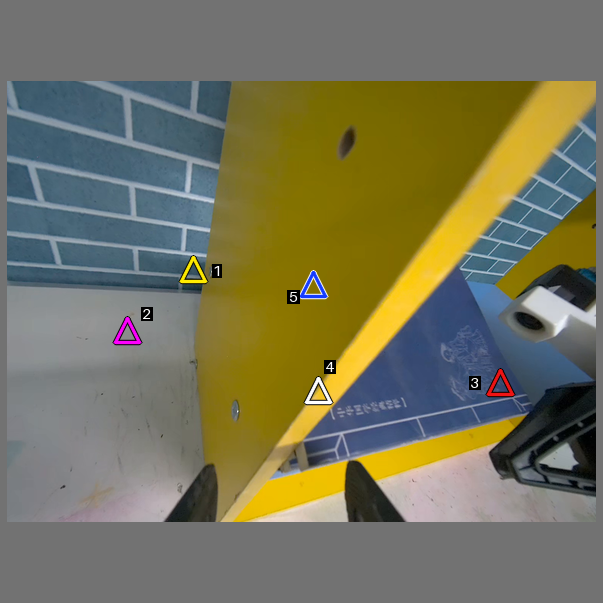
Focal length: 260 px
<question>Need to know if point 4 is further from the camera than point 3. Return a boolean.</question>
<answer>False</answer>
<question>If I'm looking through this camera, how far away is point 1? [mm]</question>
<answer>~409 mm.</answer>
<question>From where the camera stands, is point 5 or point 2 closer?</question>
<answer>Point 5.</answer>
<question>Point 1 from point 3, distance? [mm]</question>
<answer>~398 mm.</answer>
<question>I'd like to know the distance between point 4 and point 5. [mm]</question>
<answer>~29 mm.</answer>
